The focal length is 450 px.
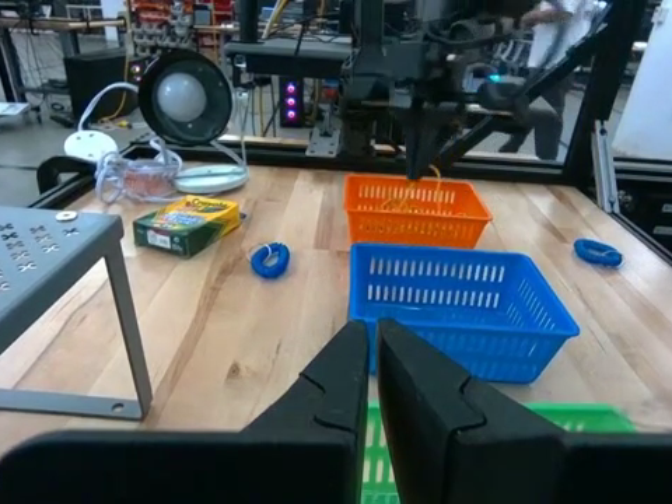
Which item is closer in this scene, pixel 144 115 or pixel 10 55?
pixel 144 115

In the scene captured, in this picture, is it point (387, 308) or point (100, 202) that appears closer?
point (387, 308)

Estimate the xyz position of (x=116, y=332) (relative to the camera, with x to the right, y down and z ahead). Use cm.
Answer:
(-17.3, 6.4, 35.4)

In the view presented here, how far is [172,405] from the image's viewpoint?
29.4cm

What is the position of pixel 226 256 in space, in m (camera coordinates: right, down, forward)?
(-0.115, 0.005, 0.473)

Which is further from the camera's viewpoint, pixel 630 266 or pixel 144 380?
pixel 630 266

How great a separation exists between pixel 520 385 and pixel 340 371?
11.65 inches

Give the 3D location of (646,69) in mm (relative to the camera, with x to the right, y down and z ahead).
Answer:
(2413, -1422, 3533)

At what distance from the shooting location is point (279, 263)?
0.44 metres

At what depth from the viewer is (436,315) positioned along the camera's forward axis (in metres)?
0.40

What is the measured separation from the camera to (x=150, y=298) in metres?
0.40

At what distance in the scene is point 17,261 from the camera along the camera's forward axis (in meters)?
0.18

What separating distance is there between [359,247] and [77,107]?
154.37 inches

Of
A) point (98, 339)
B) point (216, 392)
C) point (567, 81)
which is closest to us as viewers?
point (216, 392)

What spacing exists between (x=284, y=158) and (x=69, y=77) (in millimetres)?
3519

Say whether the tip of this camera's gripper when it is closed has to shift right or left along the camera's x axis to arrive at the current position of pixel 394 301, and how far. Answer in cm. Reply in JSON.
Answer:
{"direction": "right", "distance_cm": 4.2}

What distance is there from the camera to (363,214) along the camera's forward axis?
0.46 m

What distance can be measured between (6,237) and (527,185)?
2.339 ft

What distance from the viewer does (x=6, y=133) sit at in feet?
11.98

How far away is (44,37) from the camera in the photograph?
4.32 m

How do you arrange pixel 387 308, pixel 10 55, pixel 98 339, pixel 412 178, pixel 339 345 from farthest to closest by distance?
pixel 10 55
pixel 412 178
pixel 387 308
pixel 98 339
pixel 339 345

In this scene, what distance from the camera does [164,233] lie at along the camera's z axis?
0.46m

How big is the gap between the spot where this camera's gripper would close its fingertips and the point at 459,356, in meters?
0.22

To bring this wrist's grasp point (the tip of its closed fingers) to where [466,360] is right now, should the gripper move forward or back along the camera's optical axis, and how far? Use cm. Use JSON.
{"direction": "forward", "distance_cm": 20.3}

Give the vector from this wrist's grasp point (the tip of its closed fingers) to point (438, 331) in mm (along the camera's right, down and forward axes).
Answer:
(58, 32, 188)

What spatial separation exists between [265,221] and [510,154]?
0.49 metres

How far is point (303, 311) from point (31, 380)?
0.20 metres
